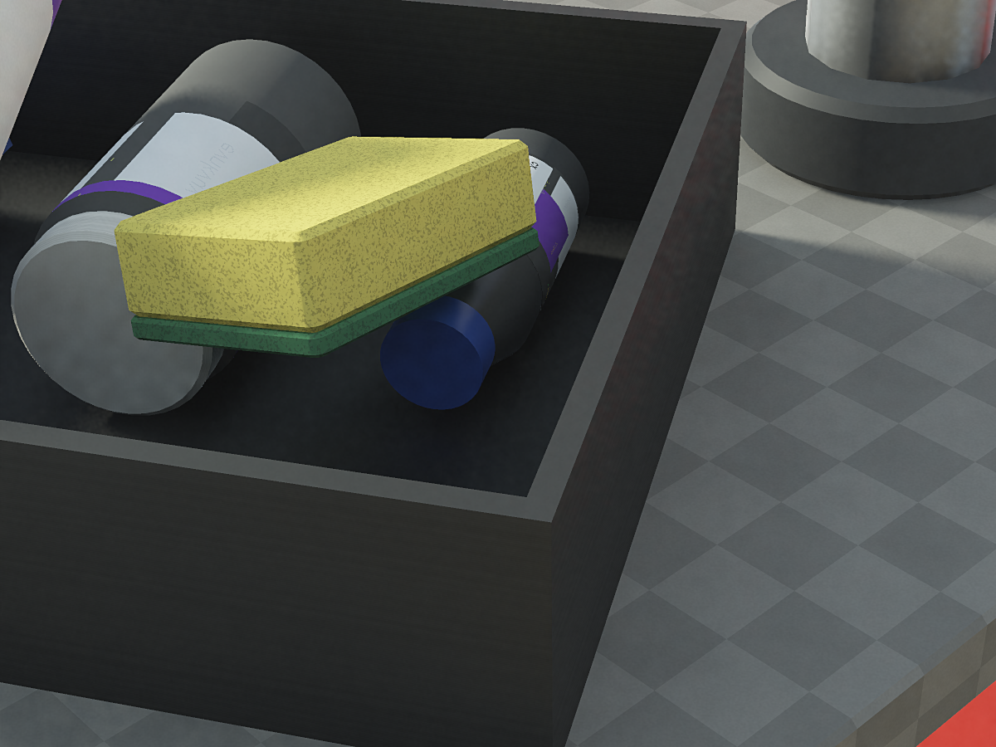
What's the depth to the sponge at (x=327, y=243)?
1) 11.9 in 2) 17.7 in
2)

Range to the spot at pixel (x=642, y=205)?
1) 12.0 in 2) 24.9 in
2)

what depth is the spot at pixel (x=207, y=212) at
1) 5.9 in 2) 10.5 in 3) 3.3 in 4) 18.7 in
4)

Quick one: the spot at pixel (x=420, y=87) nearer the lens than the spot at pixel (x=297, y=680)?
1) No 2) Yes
1)

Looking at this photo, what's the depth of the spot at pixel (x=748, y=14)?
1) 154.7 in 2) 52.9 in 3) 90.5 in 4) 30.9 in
4)

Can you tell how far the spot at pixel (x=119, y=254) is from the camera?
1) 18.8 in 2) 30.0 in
1)

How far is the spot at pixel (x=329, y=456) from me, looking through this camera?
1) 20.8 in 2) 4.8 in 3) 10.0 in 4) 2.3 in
1)

